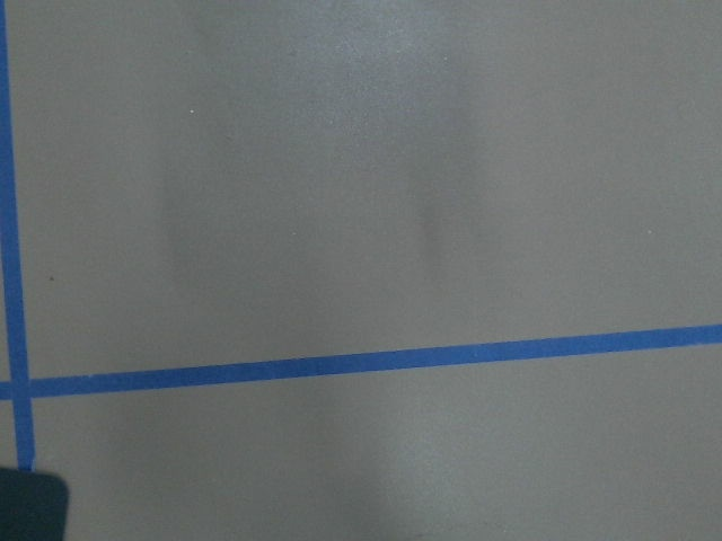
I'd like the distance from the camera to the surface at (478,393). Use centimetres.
28.0 cm
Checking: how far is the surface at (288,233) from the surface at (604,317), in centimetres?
17.5 cm
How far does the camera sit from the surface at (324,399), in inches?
11.0 in
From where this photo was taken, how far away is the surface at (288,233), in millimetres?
278 mm
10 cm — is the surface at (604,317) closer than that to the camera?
No
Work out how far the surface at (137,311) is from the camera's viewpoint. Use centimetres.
27.8 cm
